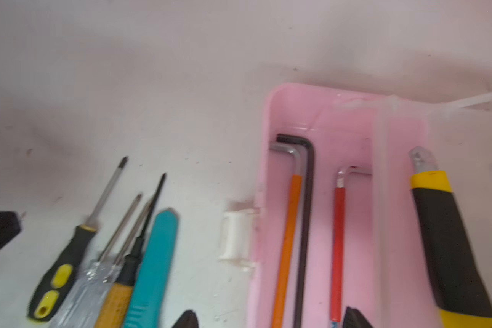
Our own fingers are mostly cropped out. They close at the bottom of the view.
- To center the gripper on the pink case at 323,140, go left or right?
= right
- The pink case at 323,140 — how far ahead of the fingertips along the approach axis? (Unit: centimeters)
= 22.5
